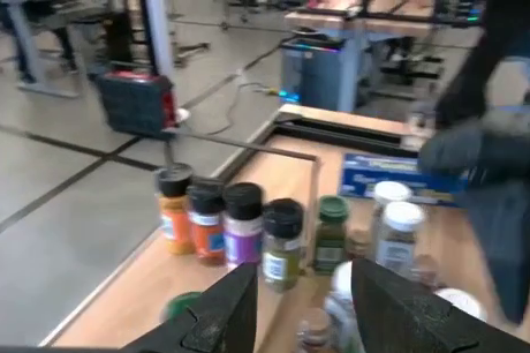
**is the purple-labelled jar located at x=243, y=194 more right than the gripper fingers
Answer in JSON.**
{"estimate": false}

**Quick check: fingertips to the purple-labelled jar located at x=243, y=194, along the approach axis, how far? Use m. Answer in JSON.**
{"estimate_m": 0.282}

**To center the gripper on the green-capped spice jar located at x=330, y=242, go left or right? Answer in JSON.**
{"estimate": "right"}

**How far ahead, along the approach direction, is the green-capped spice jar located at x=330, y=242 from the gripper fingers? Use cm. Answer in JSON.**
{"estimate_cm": 33.7}

